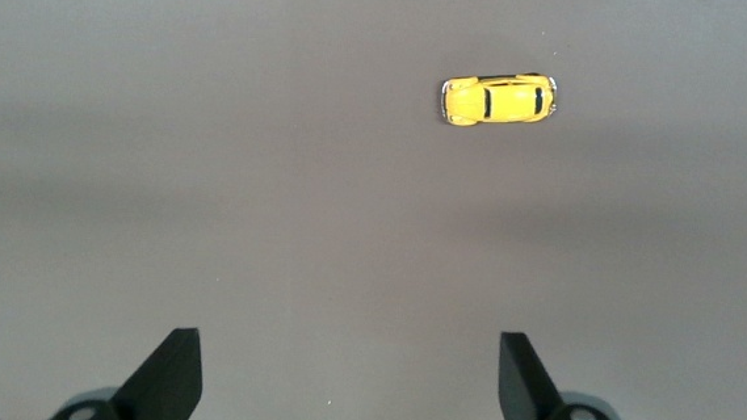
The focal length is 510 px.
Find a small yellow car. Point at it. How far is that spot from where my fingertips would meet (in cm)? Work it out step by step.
Where the fingertips would meet: at (354, 343), depth ~ 16.4 cm
Small yellow car: at (491, 97), depth ~ 48.7 cm
Ahead = object depth - fingertip depth = 48.7 - 16.4 = 32.3 cm
Right of the fingertips ~ 11.0 cm
Down from the fingertips ~ -11.8 cm
Total distance = sqrt(ahead**2 + right**2 + down**2) = sqrt(32.3**2 + 11.0**2 + (-11.8)**2) = 36.1 cm
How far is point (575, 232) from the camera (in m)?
0.562
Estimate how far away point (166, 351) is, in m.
0.136
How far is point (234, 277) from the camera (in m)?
0.578
